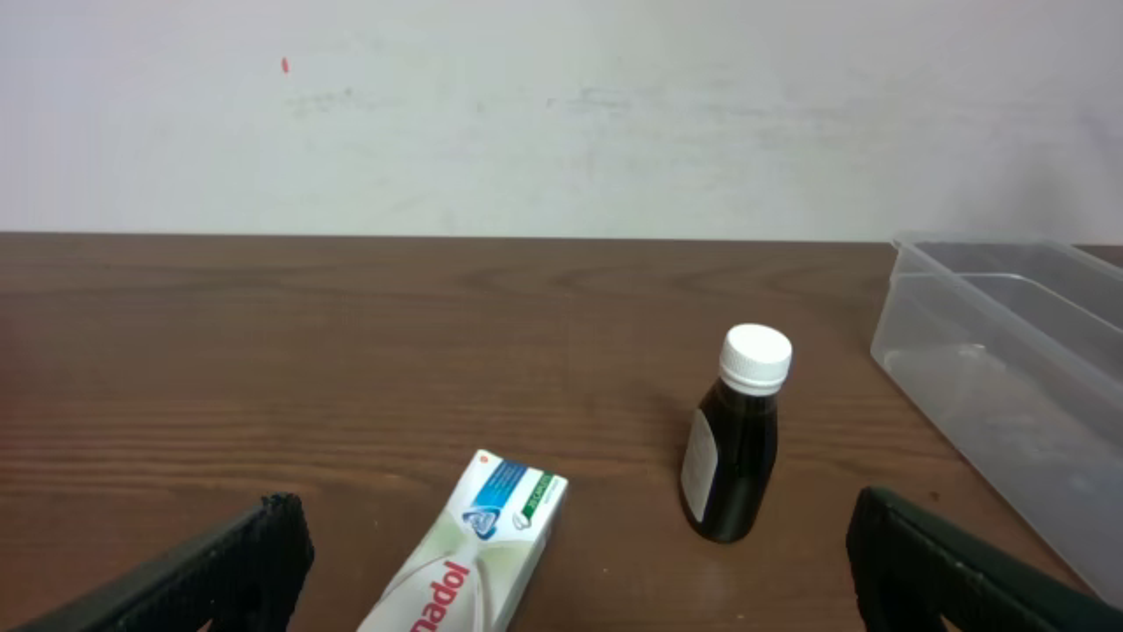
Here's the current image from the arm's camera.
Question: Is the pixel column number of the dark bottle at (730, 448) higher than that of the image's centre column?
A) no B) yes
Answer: B

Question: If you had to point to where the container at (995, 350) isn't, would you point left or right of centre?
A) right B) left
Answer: B

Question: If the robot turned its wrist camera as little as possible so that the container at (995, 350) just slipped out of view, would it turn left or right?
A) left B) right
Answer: A

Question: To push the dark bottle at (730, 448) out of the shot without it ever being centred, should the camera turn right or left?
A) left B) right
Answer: A

